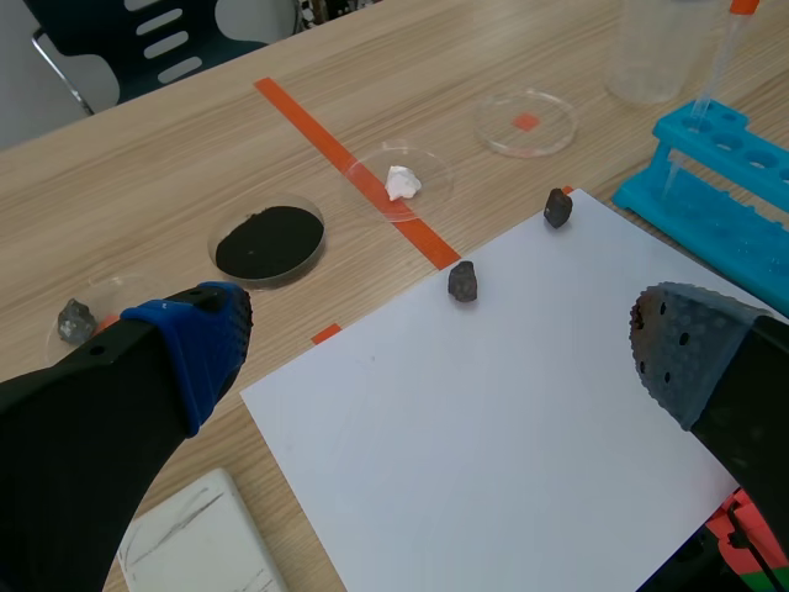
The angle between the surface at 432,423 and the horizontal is 0°.
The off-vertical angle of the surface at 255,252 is 87°.
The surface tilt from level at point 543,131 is 0°.
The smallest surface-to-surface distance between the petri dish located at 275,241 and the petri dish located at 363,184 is 1 inch.
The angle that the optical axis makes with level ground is 53°.
